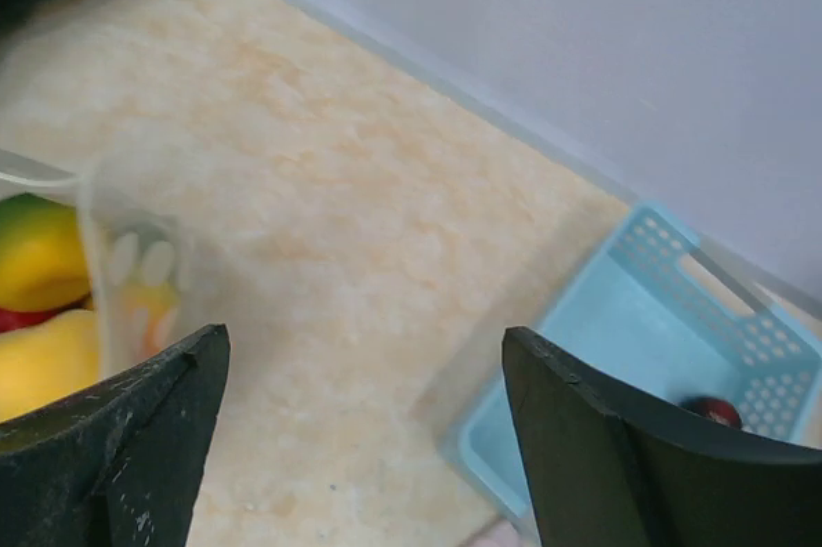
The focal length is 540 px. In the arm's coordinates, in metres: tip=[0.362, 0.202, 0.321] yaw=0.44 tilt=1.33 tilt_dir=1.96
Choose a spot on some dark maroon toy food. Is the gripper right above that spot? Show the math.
Dark maroon toy food: pixel (719, 405)
Where the gripper would land: (284, 450)
Error right in the image ≈ 0.362 m
Error up in the image ≈ 0.039 m
Image right, in the arm's axes = (cos(yaw), sin(yaw)) = (cos(0.44), sin(0.44)) = (0.905, 0.426)
Image up, in the arm's axes = (-sin(yaw), cos(yaw)) = (-0.426, 0.905)
Move = error right · image right + error up · image up = 0.362 · (0.905, 0.426) + 0.039 · (-0.426, 0.905) = (0.311, 0.190) m
New position = tip + move = (0.362, 0.202) + (0.311, 0.190) = (0.673, 0.392) m
Distance to move = √(0.311² + 0.190²) = 0.364 m
Lined up (within 0.02 m)? 0.364 ≥ 0.02, so no
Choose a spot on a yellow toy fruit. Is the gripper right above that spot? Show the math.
Yellow toy fruit: pixel (18, 370)
Where the gripper would land: (284, 450)
Error right in the image ≈ -0.125 m
Error up in the image ≈ 0.007 m
Image right, in the arm's axes = (cos(yaw), sin(yaw)) = (cos(0.44), sin(0.44)) = (0.905, 0.426)
Image up, in the arm's axes = (-sin(yaw), cos(yaw)) = (-0.426, 0.905)
Move = error right · image right + error up · image up = -0.125 · (0.905, 0.426) + 0.007 · (-0.426, 0.905) = (-0.116, -0.047) m
New position = tip + move = (0.362, 0.202) + (-0.116, -0.047) = (0.246, 0.155) m
Distance to move = √((-0.116)² + (-0.047)²) = 0.125 m
Lined up (within 0.02 m)? 0.125 ≥ 0.02, so no
